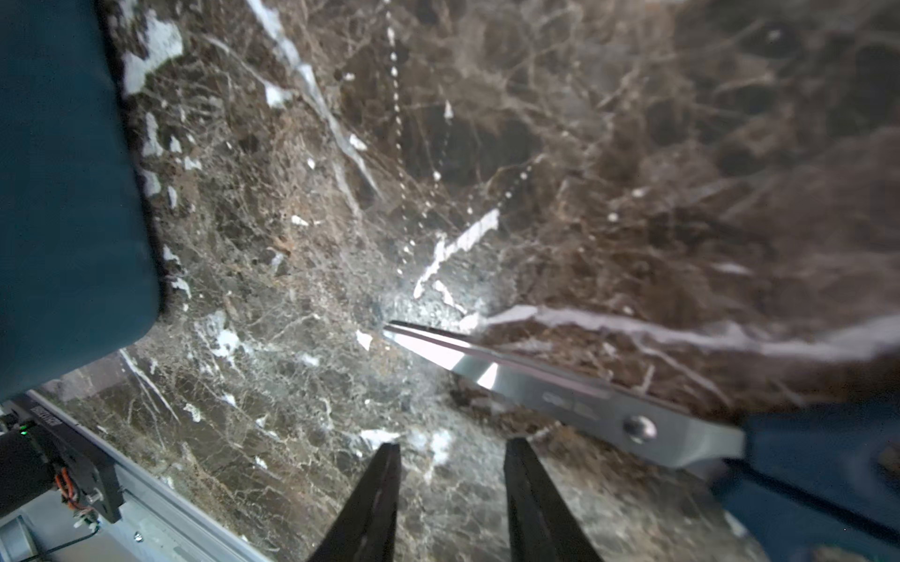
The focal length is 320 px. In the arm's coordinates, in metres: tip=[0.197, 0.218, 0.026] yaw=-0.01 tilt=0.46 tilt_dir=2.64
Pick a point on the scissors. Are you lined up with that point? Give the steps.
Scissors: at (807, 486)
Where the gripper would land: (467, 424)
Error right in the image ≈ 0.081 m
Error up in the image ≈ 0.016 m, ignoring height (the point only appears below the landing spot because of the viewpoint)
Image right, in the arm's axes = (cos(yaw), sin(yaw)) = (cos(-0.01), sin(-0.01)) = (1.000, -0.010)
Image up, in the arm's axes = (-sin(yaw), cos(yaw)) = (0.010, 1.000)
Move = error right * image right + error up * image up = 0.081 * (1.000, -0.010) + 0.016 * (0.010, 1.000) = (0.081, 0.015) m
Goal = tip + move = (0.197, 0.218) + (0.081, 0.015) = (0.278, 0.233) m
Length of the move = sqrt(0.081^2 + 0.015^2) = 0.082 m
Lined up (within 0.02 m)? 0.082 >= 0.02, so no
